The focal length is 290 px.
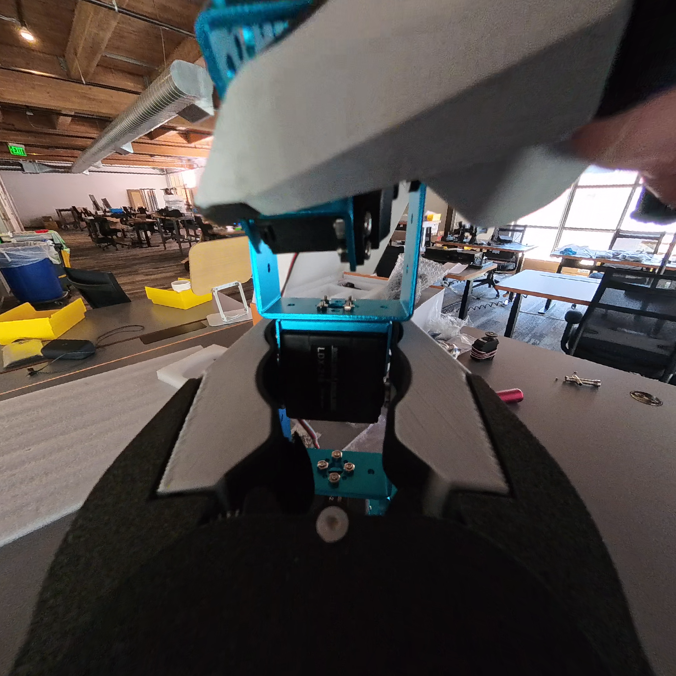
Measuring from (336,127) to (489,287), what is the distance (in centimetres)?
534.0

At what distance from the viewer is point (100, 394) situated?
43.4 centimetres

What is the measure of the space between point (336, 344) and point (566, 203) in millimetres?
6735

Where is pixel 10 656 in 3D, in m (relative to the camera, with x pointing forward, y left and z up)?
(0.187, 0.217, -0.212)

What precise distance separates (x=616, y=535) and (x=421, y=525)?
1.126 feet

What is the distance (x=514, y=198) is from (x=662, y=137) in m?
0.022

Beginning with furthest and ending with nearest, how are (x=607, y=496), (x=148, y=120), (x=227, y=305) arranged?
(x=148, y=120) > (x=227, y=305) > (x=607, y=496)

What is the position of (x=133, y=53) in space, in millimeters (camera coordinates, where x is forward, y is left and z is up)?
(4580, 3281, 4542)

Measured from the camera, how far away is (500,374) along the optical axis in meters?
0.491

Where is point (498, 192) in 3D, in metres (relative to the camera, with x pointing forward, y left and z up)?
(0.061, -0.034, 0.031)

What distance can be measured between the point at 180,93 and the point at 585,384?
4.856m

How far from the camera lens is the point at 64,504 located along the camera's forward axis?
0.278m

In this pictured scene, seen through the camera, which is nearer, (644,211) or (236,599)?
(236,599)

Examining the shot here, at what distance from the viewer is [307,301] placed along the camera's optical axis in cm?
11.9

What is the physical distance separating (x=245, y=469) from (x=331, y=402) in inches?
2.25

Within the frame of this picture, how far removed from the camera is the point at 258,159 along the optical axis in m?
0.047

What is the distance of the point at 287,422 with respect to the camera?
0.421 ft

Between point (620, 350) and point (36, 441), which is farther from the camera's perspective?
point (620, 350)

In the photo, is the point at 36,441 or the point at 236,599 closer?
the point at 236,599

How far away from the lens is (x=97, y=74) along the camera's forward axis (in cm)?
491.6

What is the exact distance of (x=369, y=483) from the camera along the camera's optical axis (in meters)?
0.143

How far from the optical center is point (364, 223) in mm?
78

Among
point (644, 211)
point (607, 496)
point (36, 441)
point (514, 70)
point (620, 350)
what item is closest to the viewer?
point (514, 70)
